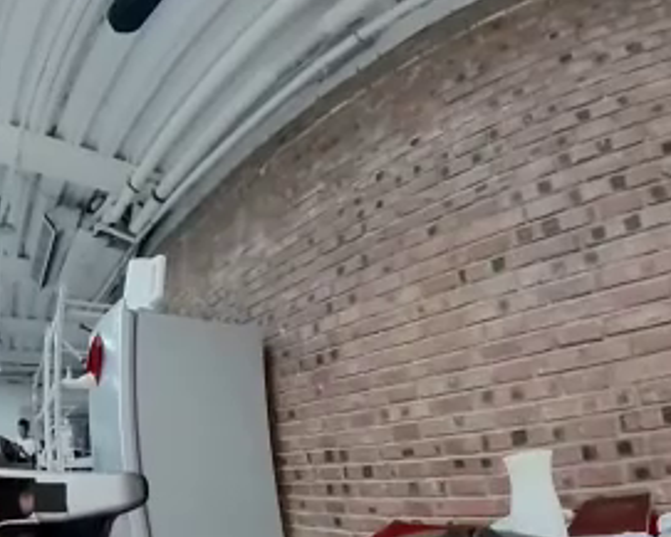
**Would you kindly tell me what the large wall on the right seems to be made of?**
The wall seems to be made of bricks.

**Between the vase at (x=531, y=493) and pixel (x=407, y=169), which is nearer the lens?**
Between pixel (x=407, y=169) and the vase at (x=531, y=493), the lens is nearest to the vase at (x=531, y=493).

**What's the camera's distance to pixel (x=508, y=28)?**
From the look of it, pixel (x=508, y=28) is 1129 millimeters from the camera.

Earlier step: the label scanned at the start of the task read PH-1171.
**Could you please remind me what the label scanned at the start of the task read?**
The label read PH-1171.

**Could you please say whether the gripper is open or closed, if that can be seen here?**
The gripper's jaws can't be made out clearly enough in this photo to say.

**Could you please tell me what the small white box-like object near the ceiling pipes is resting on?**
The tall grey cabinet or fridge

